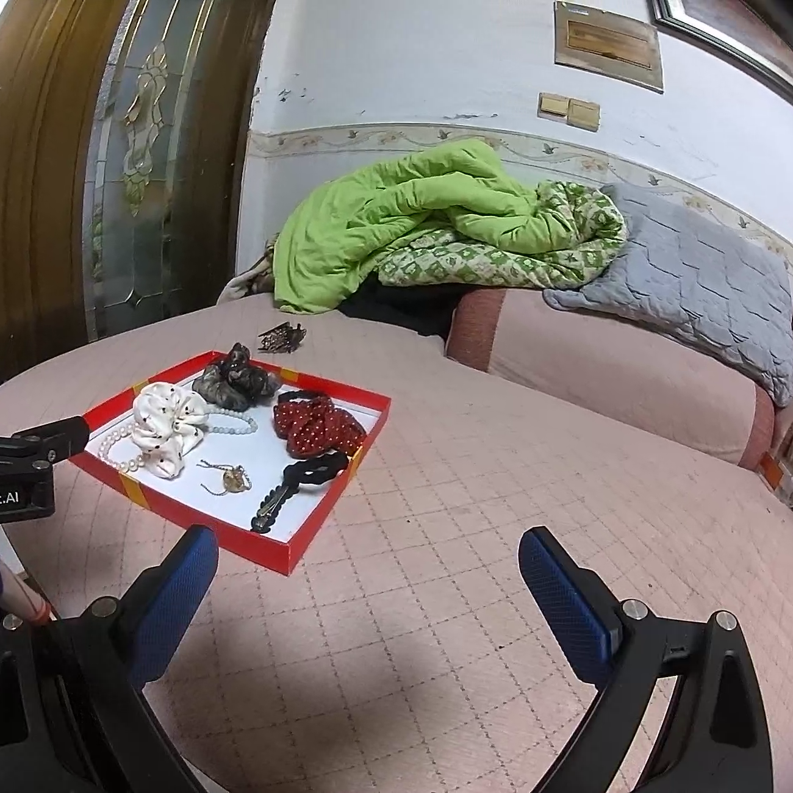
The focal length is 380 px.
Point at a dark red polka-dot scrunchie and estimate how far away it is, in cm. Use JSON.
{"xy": [312, 427], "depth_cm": 34.9}
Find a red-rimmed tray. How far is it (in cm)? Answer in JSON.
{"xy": [278, 554], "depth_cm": 22.7}
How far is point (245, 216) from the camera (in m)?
1.153
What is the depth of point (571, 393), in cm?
66.3
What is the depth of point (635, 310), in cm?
57.7
